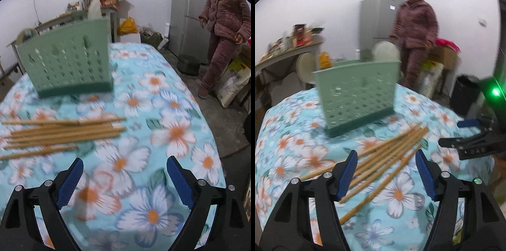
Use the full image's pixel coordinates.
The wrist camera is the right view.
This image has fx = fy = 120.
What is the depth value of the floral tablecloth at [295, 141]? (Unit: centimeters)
19.5 centimeters
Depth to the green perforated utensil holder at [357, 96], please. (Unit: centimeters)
23.0 centimeters
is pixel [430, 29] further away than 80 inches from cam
nope
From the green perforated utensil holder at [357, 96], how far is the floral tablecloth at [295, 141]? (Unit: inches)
6.2 inches
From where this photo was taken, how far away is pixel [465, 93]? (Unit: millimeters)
1041 millimeters
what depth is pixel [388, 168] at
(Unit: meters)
0.186 meters
